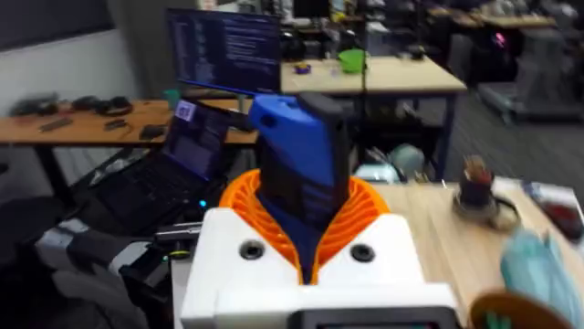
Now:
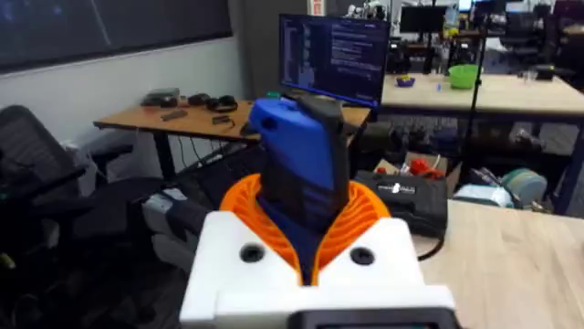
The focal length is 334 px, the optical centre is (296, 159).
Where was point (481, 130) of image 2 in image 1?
[372, 108]
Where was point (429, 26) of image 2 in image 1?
[318, 12]
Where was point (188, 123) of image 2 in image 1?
[76, 132]
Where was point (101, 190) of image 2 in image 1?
out of view
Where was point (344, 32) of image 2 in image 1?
[236, 27]
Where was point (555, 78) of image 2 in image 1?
[425, 57]
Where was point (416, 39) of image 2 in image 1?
[308, 24]
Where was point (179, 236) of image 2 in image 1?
[85, 269]
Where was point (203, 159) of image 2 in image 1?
[100, 166]
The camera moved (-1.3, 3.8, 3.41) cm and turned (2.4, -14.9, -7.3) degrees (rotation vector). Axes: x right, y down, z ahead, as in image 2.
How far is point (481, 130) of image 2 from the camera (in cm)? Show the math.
Match in image 1: (372, 108)
Lens distortion: small
Corrected for the turn = (372, 108) rotated by (-2.4, 14.9, 7.3) degrees = (476, 135)
Shift in x = 476 − 481 = -5 px, too small to triangulate
Depth by eye ≈ 253.5 cm
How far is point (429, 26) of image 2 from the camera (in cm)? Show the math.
Match in image 1: (318, 12)
Lens distortion: small
Corrected for the turn = (318, 12) rotated by (-2.4, 14.9, 7.3) degrees = (426, 30)
Shift in y = 30 − 26 = 4 px, too small to triangulate
Depth by eye ≈ 555.5 cm
